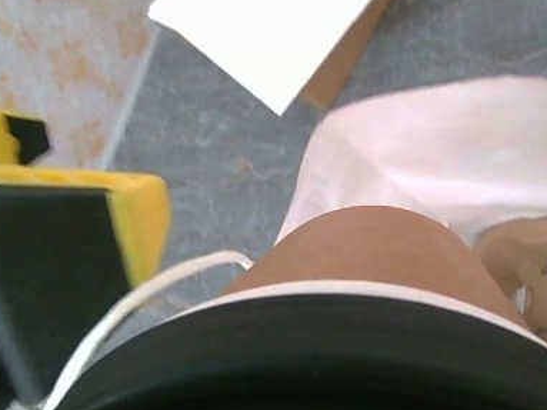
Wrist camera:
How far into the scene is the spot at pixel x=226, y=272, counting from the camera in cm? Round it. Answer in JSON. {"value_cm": 55}
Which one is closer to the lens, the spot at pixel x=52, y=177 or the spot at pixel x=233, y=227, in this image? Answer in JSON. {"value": "spot at pixel x=52, y=177"}
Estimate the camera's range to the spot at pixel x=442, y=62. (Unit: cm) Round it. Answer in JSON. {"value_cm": 49}
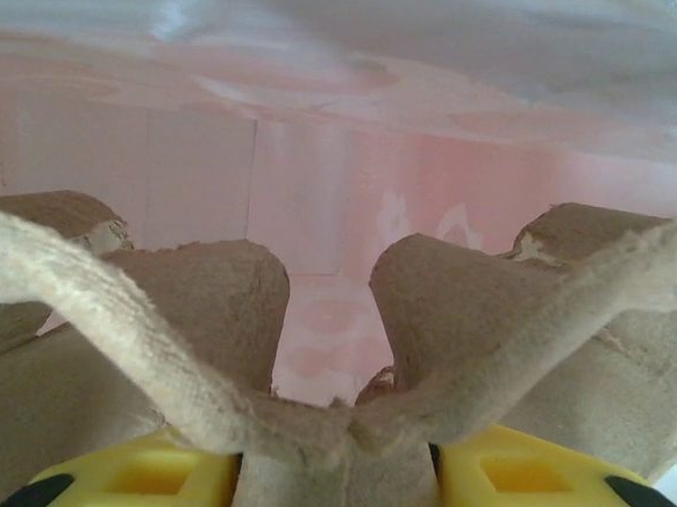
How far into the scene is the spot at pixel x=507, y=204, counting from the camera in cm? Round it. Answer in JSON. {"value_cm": 26}
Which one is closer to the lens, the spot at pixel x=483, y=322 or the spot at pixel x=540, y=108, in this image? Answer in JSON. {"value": "spot at pixel x=483, y=322"}
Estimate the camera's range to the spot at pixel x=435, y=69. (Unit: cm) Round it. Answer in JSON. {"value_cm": 23}
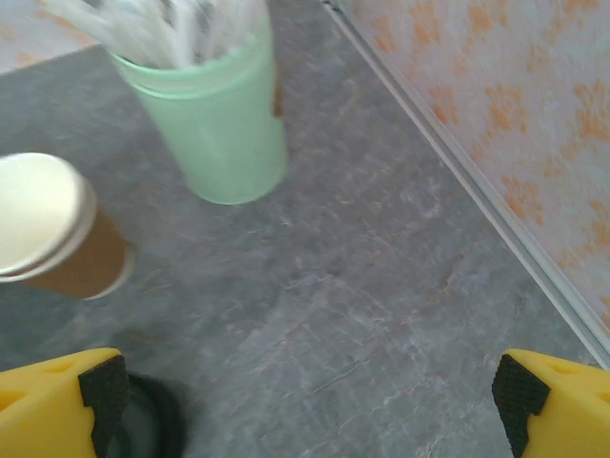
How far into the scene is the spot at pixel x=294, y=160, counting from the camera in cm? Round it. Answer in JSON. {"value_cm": 38}
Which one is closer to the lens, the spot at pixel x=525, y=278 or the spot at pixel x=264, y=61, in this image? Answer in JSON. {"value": "spot at pixel x=264, y=61"}
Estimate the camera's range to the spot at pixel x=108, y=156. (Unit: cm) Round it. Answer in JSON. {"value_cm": 39}
